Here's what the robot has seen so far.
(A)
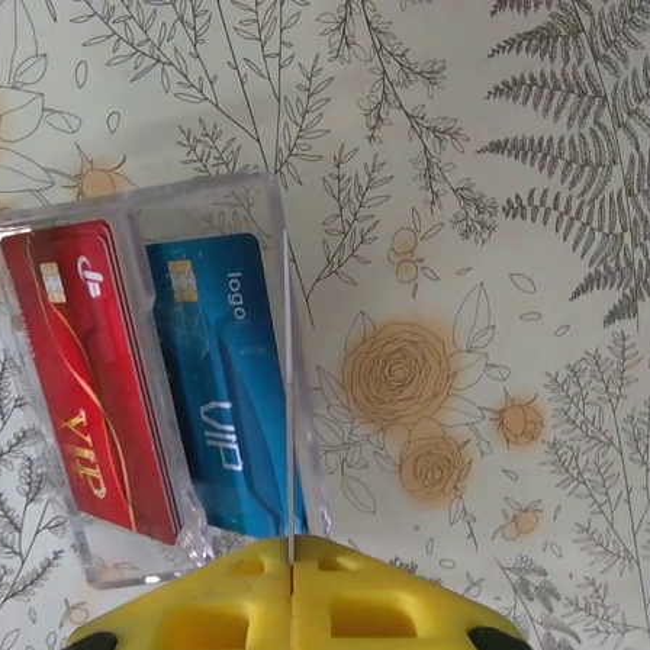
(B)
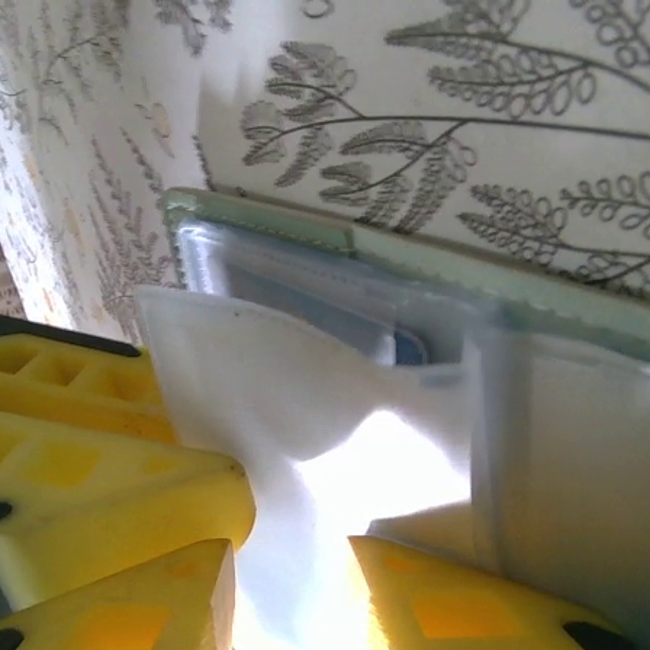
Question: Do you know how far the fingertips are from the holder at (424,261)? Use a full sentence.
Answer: The straight-line distance between the gripper tips and the holder at (424,261) is 5.4 cm.

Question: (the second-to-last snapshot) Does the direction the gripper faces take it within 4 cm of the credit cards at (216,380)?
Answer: Yes

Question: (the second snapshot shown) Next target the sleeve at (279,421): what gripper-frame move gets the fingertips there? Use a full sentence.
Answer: The move that takes the tool tip to the sleeve at (279,421), in its own frame, is 0.2 cm to the left, 2.2 cm up and 0.9 cm forward.

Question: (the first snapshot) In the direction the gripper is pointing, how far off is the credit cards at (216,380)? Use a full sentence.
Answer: Moving straight along its axis, the tool tip reaches the level of the credit cards at (216,380) after 6.0 cm.

